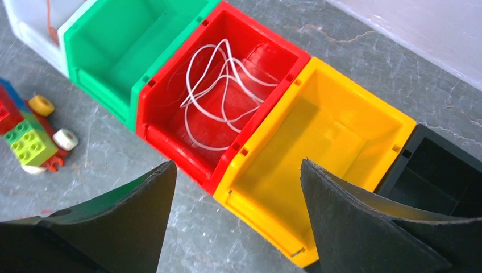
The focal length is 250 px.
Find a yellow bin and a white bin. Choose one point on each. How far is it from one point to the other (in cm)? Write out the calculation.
Yellow bin: at (330, 124), depth ≈ 31.4 cm
White bin: at (34, 27), depth ≈ 34.0 cm
Gap across the image ≈ 42.6 cm
Depth gap = 34.0 - 31.4 = 2.6 cm
Straight-line distance = √(gap across the image² + depth gap²) = √(42.6² + 2.6²) = 42.7 cm
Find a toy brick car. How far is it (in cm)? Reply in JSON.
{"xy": [41, 146], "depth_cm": 28.5}
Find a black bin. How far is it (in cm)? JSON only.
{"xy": [432, 179], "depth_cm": 28.2}
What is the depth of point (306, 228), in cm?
28.5
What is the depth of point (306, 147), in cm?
30.9
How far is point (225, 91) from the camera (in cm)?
33.0
